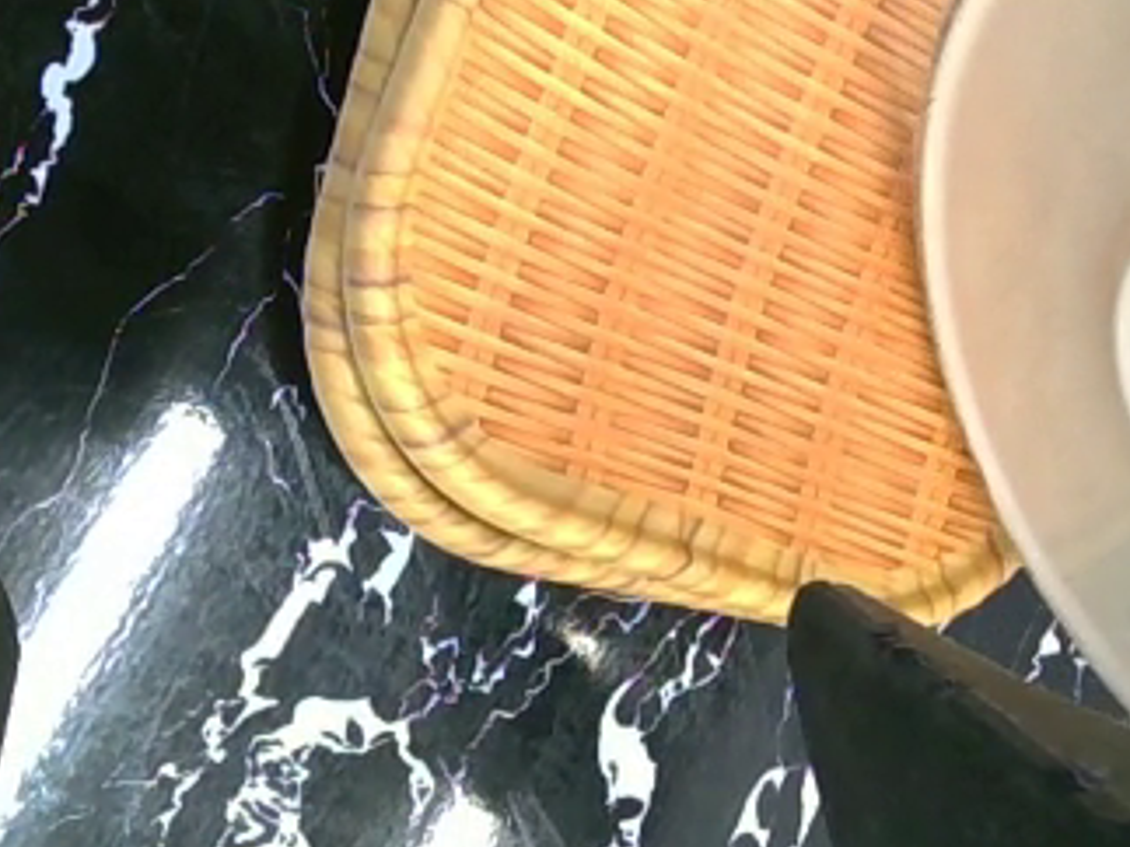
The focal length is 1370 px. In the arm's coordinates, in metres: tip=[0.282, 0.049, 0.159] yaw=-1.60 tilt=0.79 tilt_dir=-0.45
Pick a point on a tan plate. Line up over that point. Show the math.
Tan plate: at (638, 320)
Spot straight below the gripper: (147, 426)
Offset right in the picture ~ 0.101 m
Offset up in the picture ~ 0.022 m
Picture right, in the arm's axes = (cos(yaw), sin(yaw)) = (cos(-1.60), sin(-1.60)) = (-0.029, -1.000)
Picture up, in the arm's axes = (-sin(yaw), cos(yaw)) = (1.000, -0.029)
Move = offset right * picture right + offset up * picture up = 0.101 * (-0.029, -1.000) + 0.022 * (1.000, -0.029) = (0.019, -0.102) m
New position = tip + move = (0.282, 0.049) + (0.019, -0.102) = (0.301, -0.053) m
Distance to move = sqrt(0.019**2 + (-0.102)**2) = 0.104 m
Already lined up (within 0.02 m)? 0.104 >= 0.02, so no
